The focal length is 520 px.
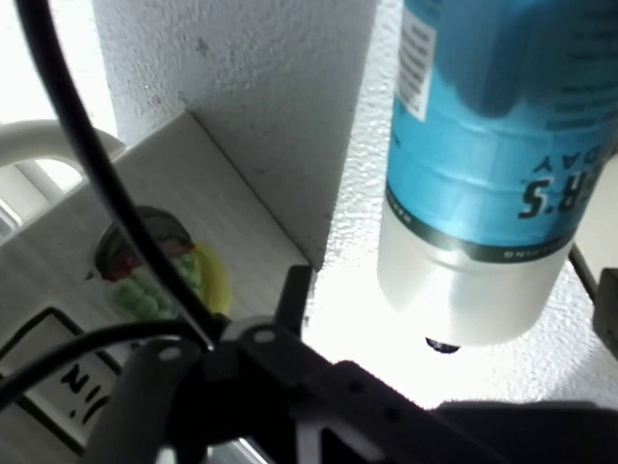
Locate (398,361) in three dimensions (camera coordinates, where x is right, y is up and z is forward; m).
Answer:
(0.052, -0.075, 0.301)

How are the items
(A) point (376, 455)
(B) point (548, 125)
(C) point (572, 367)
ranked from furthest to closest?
(C) point (572, 367) > (B) point (548, 125) > (A) point (376, 455)

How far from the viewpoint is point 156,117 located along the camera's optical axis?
0.271 meters

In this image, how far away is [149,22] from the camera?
0.233 m

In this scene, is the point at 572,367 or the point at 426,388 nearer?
the point at 572,367

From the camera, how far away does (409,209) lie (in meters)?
0.149

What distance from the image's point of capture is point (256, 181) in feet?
0.862

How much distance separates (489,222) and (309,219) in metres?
0.136

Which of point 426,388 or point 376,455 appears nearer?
point 376,455

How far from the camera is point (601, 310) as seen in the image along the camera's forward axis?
149 mm

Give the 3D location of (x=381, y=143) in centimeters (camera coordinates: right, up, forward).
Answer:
(3.0, 3.6, 21.0)

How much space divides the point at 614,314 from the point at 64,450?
0.183 metres

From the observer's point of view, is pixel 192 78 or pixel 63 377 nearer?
pixel 63 377

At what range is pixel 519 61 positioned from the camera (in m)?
0.106

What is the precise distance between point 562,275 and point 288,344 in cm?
14.3

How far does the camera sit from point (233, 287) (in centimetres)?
24.8

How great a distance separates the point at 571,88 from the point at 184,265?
17.2cm

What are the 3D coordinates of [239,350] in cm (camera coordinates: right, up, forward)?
(-1.5, -2.5, 11.4)

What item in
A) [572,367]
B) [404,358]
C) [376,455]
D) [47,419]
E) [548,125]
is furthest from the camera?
[404,358]

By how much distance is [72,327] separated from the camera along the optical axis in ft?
0.651

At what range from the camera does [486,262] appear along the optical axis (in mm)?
142

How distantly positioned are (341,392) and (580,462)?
0.129 feet

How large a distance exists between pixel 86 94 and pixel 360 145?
161 mm
